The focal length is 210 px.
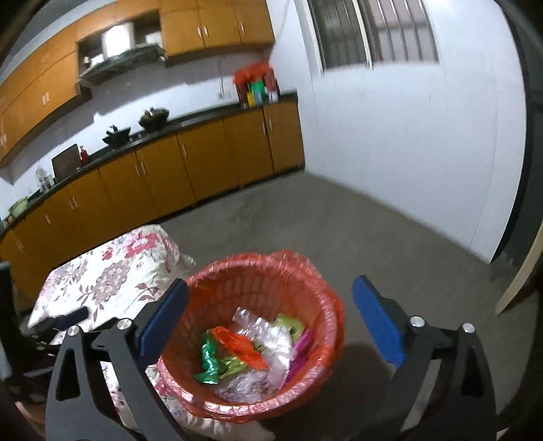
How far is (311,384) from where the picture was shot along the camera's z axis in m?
0.176

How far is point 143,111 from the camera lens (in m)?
1.646

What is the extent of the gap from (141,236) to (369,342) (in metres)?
0.832

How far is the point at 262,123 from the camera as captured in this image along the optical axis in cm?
175.1

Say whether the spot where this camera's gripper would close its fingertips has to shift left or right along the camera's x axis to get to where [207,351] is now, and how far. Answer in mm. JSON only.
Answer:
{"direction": "left", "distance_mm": 117}

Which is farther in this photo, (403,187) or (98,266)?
(403,187)

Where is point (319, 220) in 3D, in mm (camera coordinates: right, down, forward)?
(315, 1, 1345)

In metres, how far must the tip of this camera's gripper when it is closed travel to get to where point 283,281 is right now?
0.239

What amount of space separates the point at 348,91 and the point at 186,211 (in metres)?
1.698

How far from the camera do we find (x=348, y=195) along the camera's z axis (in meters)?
1.567

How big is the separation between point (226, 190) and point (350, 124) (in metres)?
1.211

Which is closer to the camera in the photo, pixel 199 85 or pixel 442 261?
pixel 442 261

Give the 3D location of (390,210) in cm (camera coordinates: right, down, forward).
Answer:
(83.1, -6.9, 128.7)

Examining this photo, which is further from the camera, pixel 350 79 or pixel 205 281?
pixel 350 79

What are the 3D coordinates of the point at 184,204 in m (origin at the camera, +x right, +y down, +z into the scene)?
(-0.773, -0.140, 1.745)

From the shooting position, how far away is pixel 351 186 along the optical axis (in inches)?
64.78

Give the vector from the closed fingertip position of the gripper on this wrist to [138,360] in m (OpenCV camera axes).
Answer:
(-0.053, 0.018, -0.074)

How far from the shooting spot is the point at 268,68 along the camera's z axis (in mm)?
1834

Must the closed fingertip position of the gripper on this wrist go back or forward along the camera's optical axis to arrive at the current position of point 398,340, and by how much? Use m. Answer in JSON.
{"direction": "back", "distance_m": 0.066}

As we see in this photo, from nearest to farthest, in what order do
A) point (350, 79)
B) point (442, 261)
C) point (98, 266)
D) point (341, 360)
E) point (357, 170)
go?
point (98, 266)
point (341, 360)
point (442, 261)
point (350, 79)
point (357, 170)

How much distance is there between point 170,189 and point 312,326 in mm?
1676

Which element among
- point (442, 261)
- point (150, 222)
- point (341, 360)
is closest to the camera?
point (341, 360)

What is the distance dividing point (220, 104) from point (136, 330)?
2382 mm

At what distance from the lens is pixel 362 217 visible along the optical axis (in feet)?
4.212

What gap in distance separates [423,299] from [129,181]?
209.1 centimetres

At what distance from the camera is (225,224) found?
151.5 centimetres

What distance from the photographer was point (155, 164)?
148.9 cm
